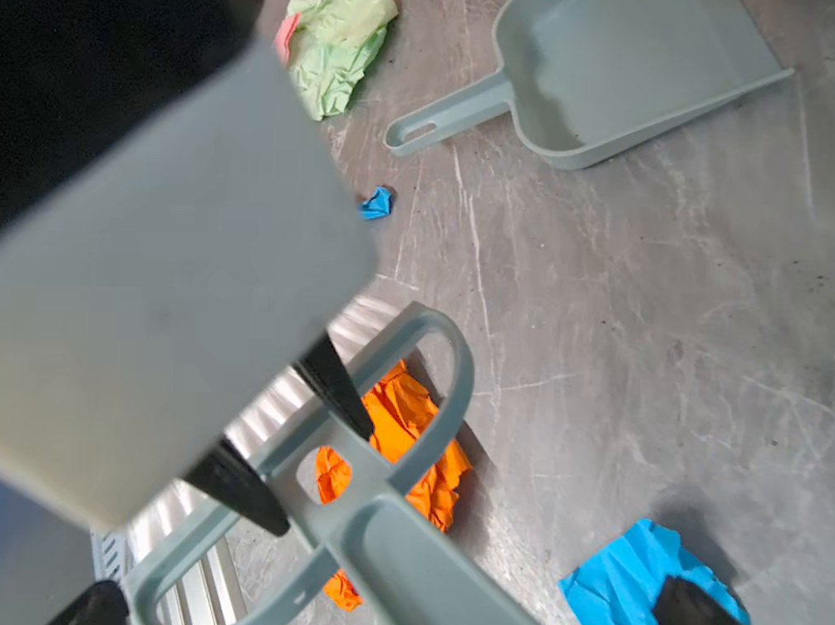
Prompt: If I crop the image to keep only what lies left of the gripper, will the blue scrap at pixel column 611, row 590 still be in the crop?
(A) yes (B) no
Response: (B) no

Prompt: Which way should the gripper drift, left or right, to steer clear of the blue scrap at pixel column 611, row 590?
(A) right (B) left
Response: (B) left

